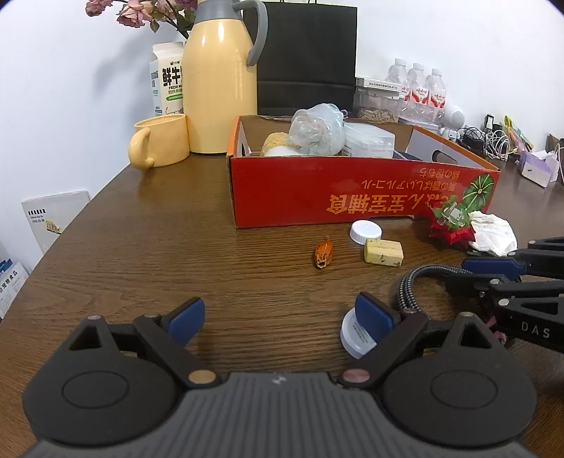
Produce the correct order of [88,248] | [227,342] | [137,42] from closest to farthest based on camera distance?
[227,342]
[88,248]
[137,42]

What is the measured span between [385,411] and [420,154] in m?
0.475

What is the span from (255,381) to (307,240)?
0.608 ft

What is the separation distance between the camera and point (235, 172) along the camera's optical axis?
0.214 m

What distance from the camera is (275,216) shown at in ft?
0.807

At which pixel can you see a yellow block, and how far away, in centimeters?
[383, 252], 20.4 centimeters

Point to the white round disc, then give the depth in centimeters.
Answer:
(354, 340), 14.2 centimeters

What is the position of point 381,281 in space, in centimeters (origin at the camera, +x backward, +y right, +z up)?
(-19.4, 8.0, -3.6)

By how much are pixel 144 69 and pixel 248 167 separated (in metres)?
0.622

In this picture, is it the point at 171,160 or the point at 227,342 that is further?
the point at 171,160

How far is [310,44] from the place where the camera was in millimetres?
467

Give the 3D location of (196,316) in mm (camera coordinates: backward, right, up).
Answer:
(-129, -44, -42)

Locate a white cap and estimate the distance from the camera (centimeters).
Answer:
[366, 231], 23.3 centimeters

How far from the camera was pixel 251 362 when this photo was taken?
0.459 ft

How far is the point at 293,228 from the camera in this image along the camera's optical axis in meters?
0.253

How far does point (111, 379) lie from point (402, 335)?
0.090m

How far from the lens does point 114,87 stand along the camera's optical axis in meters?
0.556

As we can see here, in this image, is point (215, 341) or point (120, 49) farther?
point (120, 49)

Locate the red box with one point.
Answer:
[317,197]

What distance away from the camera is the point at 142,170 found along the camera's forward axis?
0.401 metres

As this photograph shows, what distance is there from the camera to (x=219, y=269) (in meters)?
0.206
